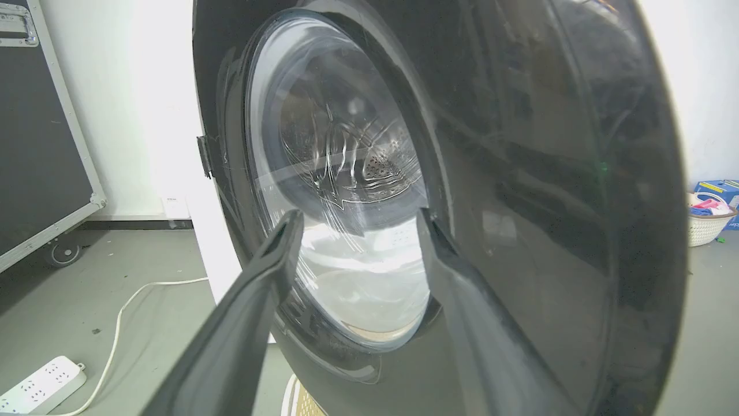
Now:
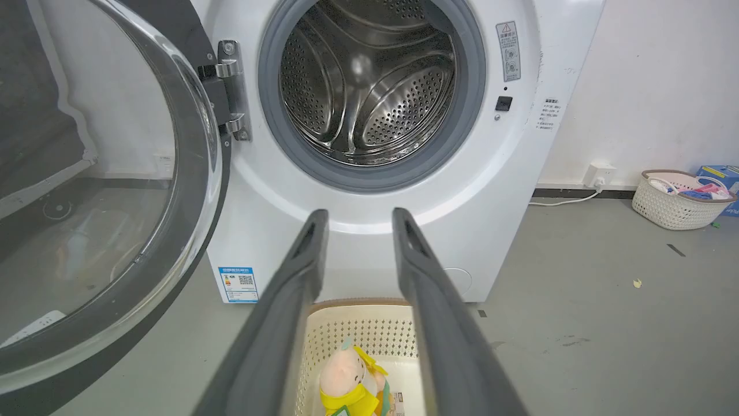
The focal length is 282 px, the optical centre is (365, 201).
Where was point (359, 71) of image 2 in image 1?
[356, 113]
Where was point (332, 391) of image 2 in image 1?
out of view
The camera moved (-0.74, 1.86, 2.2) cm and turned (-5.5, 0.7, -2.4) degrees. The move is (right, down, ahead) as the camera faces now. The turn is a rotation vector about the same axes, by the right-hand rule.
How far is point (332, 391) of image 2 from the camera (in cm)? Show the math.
Match in image 1: out of view, so can't triangulate
Depth ≈ 38.4 cm
